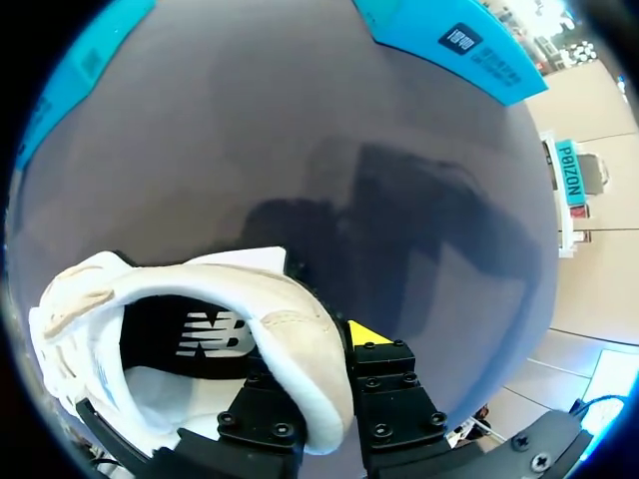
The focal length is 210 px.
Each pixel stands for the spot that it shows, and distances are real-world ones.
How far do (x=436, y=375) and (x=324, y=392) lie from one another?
0.225 m

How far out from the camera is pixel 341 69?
0.529ft

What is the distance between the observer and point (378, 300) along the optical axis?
0.173m

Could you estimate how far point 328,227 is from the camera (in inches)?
6.30

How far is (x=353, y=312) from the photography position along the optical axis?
0.546 ft

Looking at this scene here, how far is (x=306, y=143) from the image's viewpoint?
15.3cm

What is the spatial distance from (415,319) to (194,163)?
240 mm

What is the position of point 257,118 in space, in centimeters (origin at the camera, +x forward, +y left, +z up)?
(14.1, 6.2, 10.4)

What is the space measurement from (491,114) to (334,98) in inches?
12.55

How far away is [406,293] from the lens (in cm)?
18.2

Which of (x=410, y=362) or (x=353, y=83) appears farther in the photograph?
(x=353, y=83)

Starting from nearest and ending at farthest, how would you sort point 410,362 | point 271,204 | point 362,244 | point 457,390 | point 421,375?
1. point 410,362
2. point 271,204
3. point 362,244
4. point 421,375
5. point 457,390

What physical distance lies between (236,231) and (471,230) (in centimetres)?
24.4

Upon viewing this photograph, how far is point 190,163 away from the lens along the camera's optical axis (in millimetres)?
127

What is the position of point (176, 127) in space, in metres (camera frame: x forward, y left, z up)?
(0.119, 0.133, 0.100)

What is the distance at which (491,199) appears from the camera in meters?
0.226

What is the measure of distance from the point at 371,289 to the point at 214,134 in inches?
7.24

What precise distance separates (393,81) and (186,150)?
0.225 metres

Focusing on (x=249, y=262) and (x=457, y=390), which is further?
(x=457, y=390)

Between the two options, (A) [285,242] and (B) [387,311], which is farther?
(B) [387,311]

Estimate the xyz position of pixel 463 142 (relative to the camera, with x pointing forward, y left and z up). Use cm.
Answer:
(21.0, -16.9, 13.4)

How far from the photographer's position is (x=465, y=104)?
21.9 centimetres

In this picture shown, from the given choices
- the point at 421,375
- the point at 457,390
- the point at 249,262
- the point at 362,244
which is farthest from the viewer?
the point at 457,390
